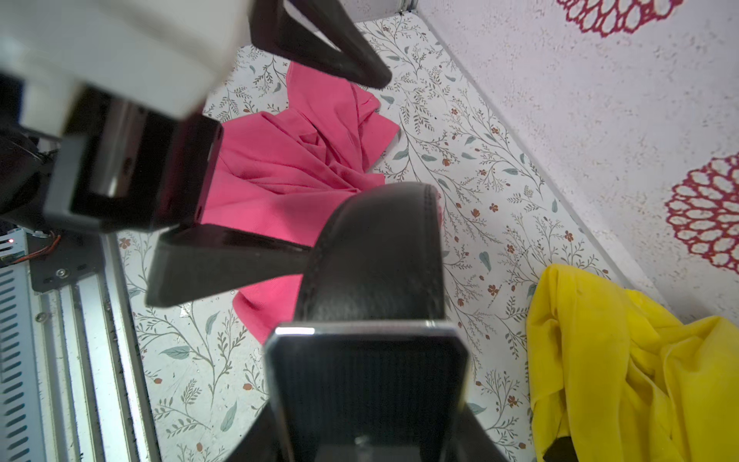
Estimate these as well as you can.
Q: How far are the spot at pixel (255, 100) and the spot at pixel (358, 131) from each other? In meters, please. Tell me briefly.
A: The distance from the spot at pixel (255, 100) to the spot at pixel (358, 131) is 0.204 m.
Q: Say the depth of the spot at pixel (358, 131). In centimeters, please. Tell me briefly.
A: The spot at pixel (358, 131) lies at roughly 47.2 cm from the camera.
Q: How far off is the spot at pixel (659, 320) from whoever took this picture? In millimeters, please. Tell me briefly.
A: The camera sees the spot at pixel (659, 320) at a depth of 382 mm.
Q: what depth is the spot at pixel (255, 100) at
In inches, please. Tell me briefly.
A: The distance from the camera to the spot at pixel (255, 100) is 19.2 in.
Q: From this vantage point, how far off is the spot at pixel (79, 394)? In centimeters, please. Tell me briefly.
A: In this image, the depth of the spot at pixel (79, 394) is roughly 29.9 cm.
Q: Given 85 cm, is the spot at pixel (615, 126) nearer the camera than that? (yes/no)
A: yes
